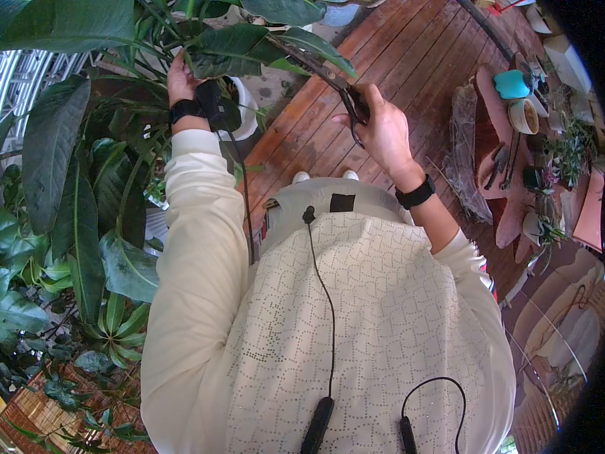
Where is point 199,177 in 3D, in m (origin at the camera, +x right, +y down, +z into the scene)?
(-0.130, -0.065, 0.272)

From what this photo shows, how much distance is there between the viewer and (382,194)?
373 millimetres

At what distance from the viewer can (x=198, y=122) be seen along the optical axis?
30.5 cm

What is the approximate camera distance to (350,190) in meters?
0.372

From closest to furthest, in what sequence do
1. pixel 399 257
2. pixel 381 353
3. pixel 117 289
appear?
pixel 381 353 < pixel 399 257 < pixel 117 289

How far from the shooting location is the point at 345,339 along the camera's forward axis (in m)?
0.185

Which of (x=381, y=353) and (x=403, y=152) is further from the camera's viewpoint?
(x=403, y=152)

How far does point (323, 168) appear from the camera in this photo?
50.24 inches

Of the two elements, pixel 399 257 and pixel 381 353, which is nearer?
pixel 381 353

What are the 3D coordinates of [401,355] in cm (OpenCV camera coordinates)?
(9.3, 11.3, 17.2)

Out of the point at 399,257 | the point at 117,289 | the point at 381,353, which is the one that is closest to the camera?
the point at 381,353

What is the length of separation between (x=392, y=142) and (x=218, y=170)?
0.772ft

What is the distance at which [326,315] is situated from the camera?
20.4 cm

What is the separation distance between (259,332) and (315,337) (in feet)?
0.161

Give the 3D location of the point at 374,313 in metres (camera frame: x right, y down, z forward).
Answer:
(0.076, 0.087, 0.219)

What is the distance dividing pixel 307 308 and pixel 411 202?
21.3 centimetres

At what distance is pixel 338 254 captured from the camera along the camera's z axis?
0.251 meters

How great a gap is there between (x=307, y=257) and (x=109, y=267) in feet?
1.054

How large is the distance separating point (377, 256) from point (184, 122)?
0.333m

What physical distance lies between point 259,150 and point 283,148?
141 millimetres

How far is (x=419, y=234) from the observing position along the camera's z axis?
11.61 inches

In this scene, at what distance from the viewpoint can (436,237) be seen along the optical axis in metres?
0.296
